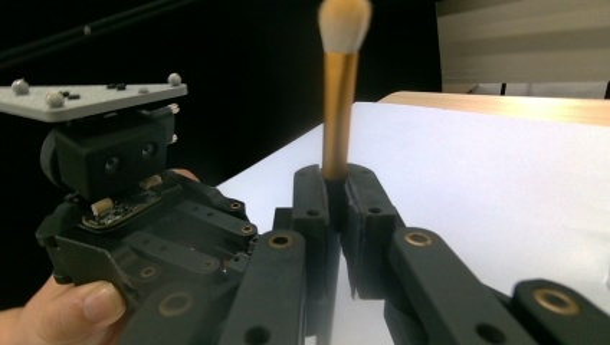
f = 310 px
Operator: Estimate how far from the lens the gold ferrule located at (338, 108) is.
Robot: approx. 9.1 cm
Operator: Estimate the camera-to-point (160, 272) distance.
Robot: approx. 12.4 cm
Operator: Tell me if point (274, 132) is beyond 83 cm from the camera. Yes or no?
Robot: yes
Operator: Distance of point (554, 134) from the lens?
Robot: approx. 31.9 cm
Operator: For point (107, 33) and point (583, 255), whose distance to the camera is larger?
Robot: point (107, 33)
